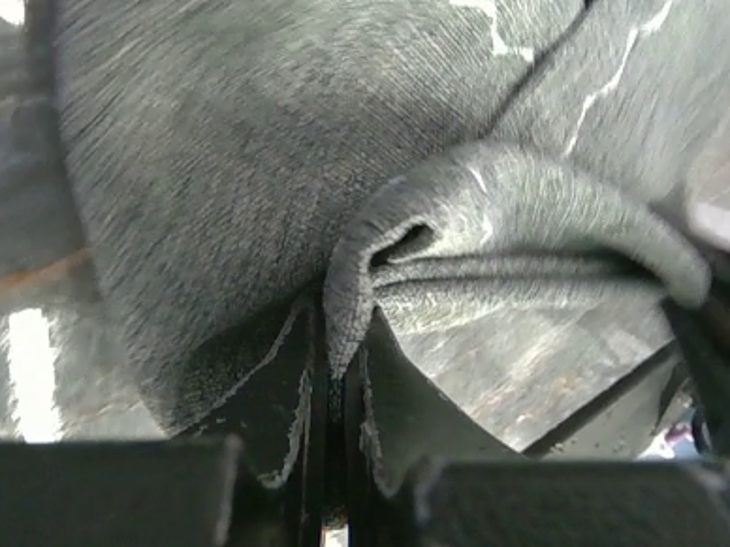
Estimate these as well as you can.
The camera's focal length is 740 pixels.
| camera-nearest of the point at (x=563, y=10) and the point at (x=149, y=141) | the point at (x=149, y=141) |
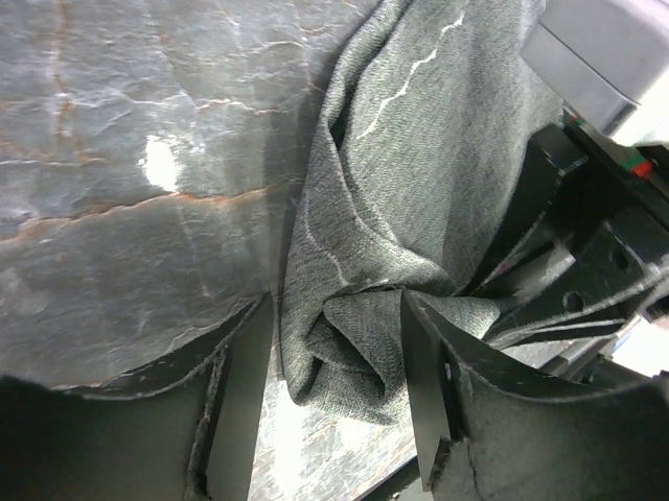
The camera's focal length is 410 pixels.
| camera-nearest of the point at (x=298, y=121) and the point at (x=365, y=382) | the point at (x=298, y=121) |
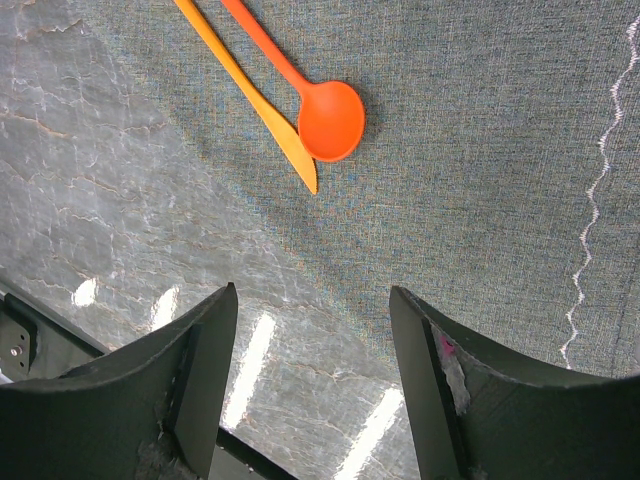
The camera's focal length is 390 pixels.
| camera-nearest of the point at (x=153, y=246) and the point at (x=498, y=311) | the point at (x=498, y=311) |
